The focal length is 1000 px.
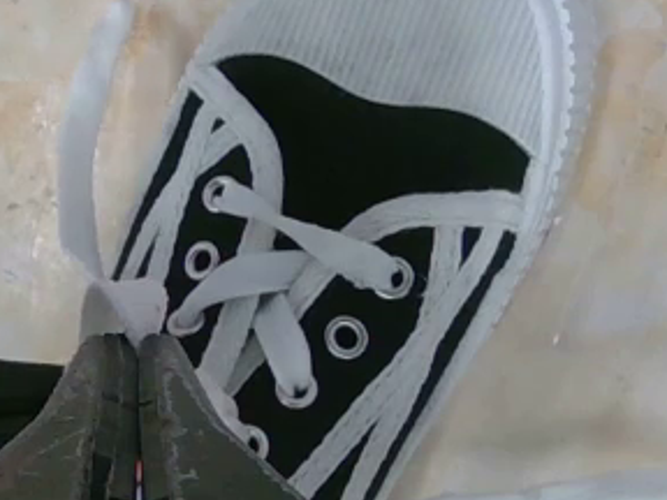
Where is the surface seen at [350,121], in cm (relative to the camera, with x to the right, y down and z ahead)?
(0.3, -2.8, 21.7)

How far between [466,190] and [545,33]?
36 mm

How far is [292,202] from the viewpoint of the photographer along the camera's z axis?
0.217m

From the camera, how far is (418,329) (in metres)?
0.208

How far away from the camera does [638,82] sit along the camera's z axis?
246 millimetres

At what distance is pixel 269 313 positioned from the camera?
0.208 m

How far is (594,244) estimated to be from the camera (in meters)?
0.250

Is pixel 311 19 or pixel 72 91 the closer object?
pixel 311 19

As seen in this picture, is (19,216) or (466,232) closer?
(466,232)

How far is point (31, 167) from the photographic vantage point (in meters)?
0.284

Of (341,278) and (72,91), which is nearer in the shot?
(341,278)

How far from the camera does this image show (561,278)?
25.2 cm

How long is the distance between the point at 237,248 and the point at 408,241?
0.036m

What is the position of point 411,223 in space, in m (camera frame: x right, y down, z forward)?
(0.015, -0.006, 0.208)

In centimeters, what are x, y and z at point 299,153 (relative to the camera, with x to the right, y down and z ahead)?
(-0.8, -2.1, 21.9)

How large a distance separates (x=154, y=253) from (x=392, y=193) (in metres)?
0.055

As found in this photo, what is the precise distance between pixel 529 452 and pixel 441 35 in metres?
0.106

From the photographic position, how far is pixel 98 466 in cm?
9.3

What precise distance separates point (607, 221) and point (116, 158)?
12.9cm

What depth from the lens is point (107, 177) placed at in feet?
0.912

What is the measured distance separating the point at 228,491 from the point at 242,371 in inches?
4.72
